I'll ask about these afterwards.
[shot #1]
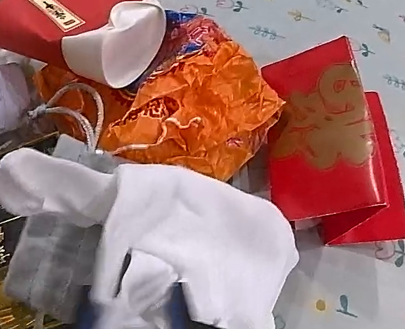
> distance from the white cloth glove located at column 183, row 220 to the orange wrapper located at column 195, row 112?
5.3 centimetres
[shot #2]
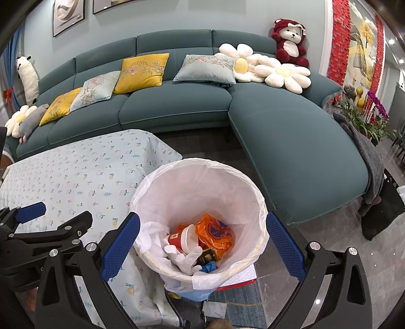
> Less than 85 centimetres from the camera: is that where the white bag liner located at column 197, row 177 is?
yep
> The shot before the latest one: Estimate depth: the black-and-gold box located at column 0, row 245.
15.0 centimetres
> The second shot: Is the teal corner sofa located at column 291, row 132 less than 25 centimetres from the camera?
nope
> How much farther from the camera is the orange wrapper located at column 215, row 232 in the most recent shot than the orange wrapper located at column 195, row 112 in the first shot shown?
23.1 centimetres
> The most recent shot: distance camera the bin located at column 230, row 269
19.0 centimetres
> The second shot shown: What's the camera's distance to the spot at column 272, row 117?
63.1 centimetres
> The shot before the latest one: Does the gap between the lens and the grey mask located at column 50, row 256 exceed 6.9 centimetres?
yep
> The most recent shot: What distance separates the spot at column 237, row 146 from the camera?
113.8 centimetres
